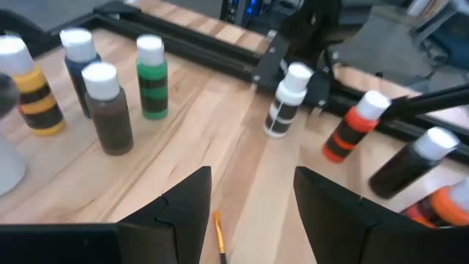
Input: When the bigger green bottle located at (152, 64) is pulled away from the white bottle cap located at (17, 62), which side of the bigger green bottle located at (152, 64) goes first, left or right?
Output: Right
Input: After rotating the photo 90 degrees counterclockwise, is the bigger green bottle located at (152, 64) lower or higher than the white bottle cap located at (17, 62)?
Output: Higher
